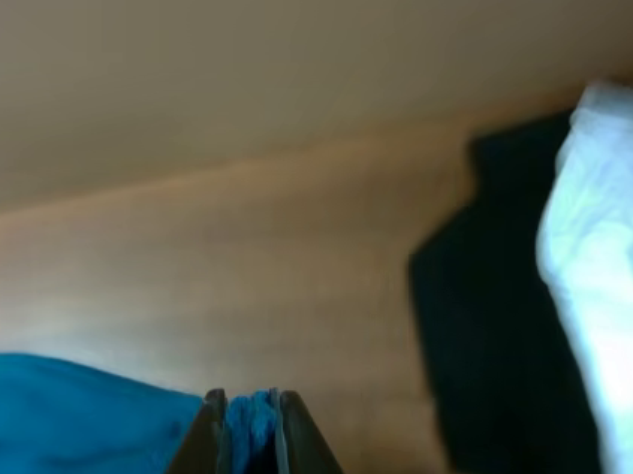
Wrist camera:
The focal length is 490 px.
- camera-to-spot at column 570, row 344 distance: 0.399 meters.
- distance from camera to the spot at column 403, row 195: 0.494 meters.
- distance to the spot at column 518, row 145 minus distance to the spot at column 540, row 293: 0.068 meters.
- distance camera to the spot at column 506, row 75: 0.495 meters.
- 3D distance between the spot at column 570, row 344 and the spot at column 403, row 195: 0.192 meters.
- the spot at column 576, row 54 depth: 0.482 meters.
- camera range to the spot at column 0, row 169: 0.521 meters.
